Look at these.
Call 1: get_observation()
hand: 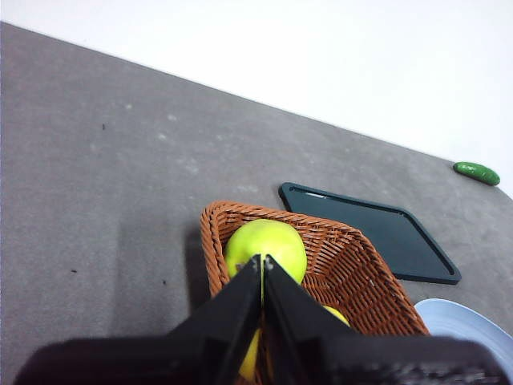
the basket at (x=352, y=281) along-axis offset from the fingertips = 21 centimeters.
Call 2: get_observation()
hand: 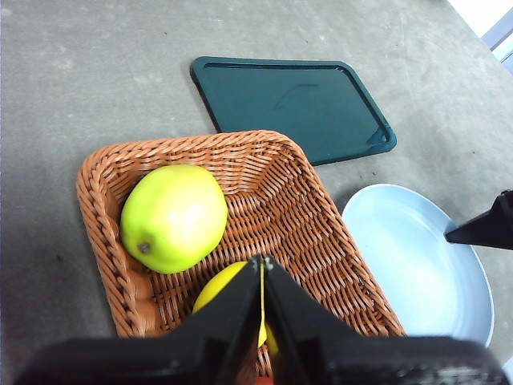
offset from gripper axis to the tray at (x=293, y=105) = 4 centimeters right, 1 centimeter up.
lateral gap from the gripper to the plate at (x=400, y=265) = 16 centimeters right.
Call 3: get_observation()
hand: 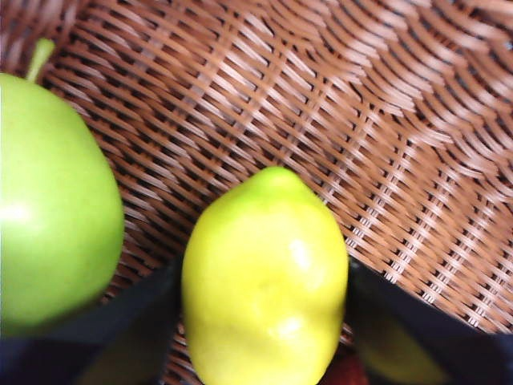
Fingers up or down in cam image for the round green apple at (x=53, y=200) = Up.
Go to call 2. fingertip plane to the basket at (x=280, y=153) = 22 centimeters.
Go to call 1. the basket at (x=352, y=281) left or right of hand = Right.
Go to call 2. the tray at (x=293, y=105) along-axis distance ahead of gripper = 37 centimeters.
